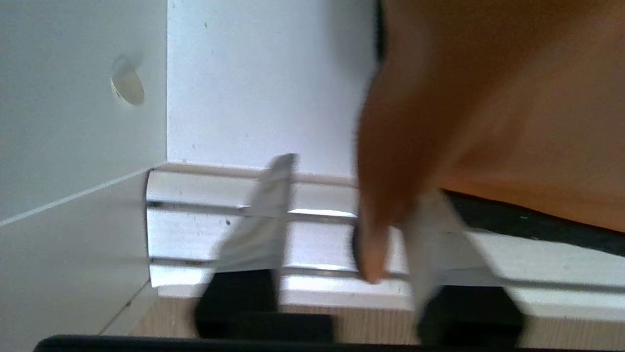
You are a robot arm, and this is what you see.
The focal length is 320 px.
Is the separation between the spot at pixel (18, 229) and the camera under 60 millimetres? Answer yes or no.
no
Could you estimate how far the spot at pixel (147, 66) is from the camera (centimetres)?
14.7 centimetres from the camera.
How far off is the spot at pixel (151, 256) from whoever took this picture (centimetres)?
Approximately 20.3 centimetres.
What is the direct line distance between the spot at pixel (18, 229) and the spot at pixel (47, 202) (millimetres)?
I'd say 12 millimetres.
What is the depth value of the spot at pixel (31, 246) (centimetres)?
10.8 centimetres.
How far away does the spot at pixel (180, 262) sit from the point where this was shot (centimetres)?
Roughly 20.8 centimetres.
